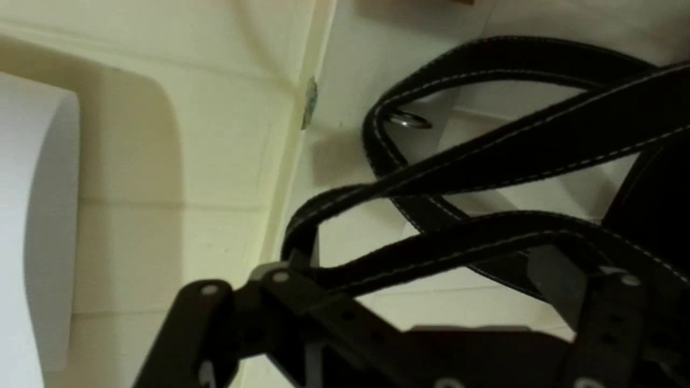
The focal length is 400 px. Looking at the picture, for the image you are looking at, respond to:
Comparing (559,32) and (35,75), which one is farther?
(559,32)

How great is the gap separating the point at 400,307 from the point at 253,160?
7.68 inches

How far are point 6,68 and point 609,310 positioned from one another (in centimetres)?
23.6

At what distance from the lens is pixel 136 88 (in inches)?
7.51

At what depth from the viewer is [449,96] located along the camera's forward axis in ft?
0.790

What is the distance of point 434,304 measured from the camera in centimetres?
36.3

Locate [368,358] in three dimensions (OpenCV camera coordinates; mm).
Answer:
(4, 32, 78)

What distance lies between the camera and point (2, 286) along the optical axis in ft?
0.435

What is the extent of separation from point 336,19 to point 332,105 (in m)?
0.042

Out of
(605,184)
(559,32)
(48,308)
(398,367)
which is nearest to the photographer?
(398,367)

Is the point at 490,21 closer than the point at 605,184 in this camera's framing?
Yes

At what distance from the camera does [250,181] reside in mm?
239

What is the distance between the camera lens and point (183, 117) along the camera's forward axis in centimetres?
20.6

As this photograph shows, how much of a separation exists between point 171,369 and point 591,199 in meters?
0.396

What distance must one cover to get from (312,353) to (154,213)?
0.554ft

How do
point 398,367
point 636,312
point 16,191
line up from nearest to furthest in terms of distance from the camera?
point 398,367 → point 636,312 → point 16,191

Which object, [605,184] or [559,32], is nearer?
[559,32]

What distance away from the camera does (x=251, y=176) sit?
23.7cm

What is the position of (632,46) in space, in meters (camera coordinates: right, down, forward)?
(0.215, -0.113, 0.299)

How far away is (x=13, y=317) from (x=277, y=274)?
0.102 m

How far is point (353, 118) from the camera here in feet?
0.708

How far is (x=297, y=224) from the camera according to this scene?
0.147 m

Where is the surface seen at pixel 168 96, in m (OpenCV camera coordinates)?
(-0.090, -0.050, 0.198)
